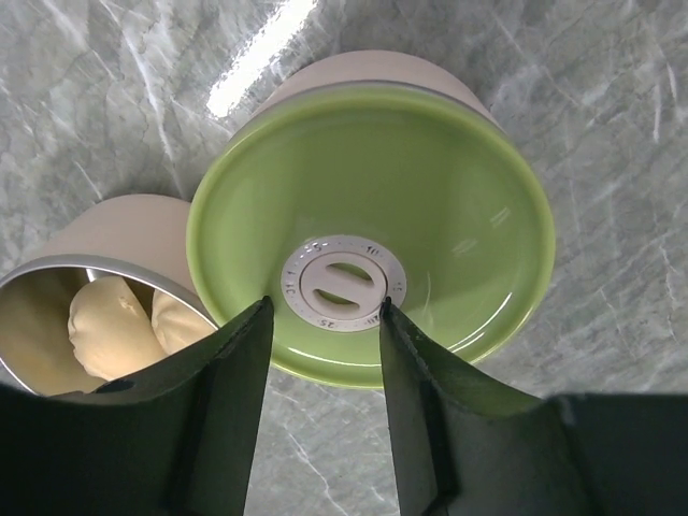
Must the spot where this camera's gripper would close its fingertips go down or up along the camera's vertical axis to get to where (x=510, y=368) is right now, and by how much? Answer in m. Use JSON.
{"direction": "down", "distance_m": 0.049}

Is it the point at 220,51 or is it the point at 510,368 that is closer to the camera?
the point at 220,51

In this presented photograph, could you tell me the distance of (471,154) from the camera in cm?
11.1

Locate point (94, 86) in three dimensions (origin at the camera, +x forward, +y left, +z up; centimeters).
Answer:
(17.9, 10.7, 7.5)

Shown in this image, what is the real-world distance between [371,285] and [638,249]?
15.1cm

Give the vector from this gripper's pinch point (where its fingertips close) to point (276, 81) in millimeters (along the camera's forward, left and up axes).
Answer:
(23, 21, 92)

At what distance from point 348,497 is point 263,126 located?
1.206 feet

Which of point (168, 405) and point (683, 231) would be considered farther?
point (683, 231)

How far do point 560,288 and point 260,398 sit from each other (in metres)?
0.172

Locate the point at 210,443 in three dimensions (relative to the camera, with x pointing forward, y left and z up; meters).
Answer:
(0.082, 0.026, -0.036)

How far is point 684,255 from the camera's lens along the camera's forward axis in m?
0.205

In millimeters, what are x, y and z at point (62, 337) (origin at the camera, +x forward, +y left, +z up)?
(212, 142, -39)

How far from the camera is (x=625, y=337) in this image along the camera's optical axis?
23.9 cm

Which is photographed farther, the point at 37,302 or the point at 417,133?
the point at 37,302

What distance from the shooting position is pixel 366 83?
4.09 inches

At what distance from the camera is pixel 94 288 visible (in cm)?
20.4

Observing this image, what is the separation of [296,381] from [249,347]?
0.182 meters

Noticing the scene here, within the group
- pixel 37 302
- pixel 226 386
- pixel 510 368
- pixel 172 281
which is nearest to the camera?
pixel 226 386

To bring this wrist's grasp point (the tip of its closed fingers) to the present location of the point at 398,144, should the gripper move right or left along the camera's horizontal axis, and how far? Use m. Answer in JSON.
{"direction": "right", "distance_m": 0.020}

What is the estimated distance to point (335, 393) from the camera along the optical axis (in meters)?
0.290

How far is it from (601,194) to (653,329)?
0.328 ft

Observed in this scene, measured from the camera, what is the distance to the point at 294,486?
0.374 meters

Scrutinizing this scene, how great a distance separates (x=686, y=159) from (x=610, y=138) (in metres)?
0.036

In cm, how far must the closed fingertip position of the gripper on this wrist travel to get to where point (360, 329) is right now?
1.4

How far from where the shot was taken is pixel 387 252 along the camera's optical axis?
0.432ft

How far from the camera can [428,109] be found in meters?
0.104

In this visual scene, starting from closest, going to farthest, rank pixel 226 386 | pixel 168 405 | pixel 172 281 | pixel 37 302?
1. pixel 168 405
2. pixel 226 386
3. pixel 172 281
4. pixel 37 302
